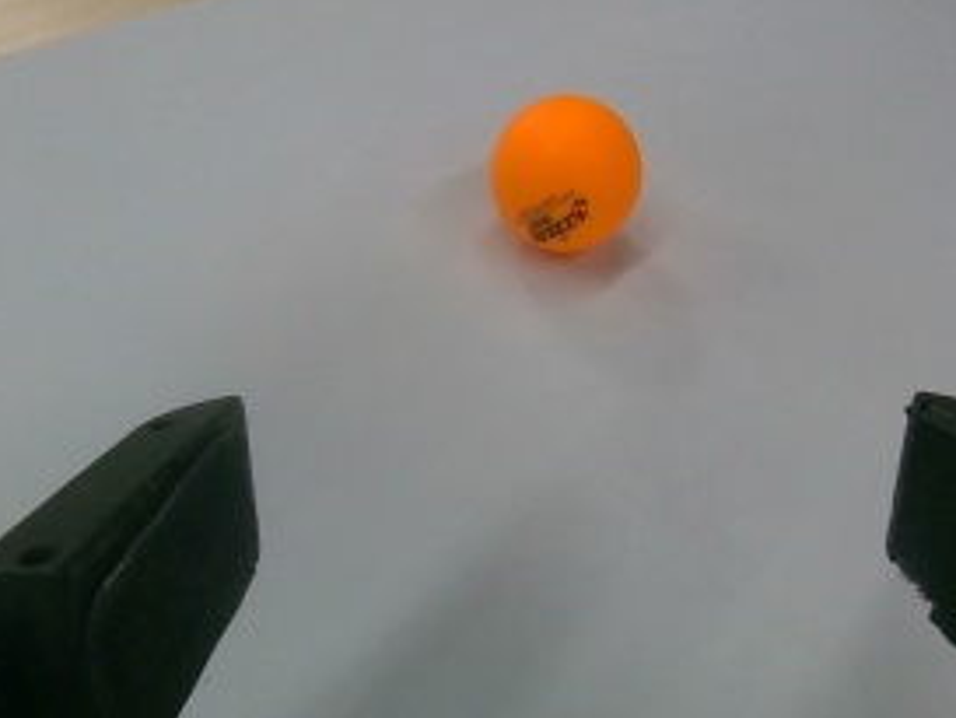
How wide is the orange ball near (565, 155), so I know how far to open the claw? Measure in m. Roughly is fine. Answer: Roughly 0.04 meters
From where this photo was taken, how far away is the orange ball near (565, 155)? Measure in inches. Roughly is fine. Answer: Roughly 7 inches
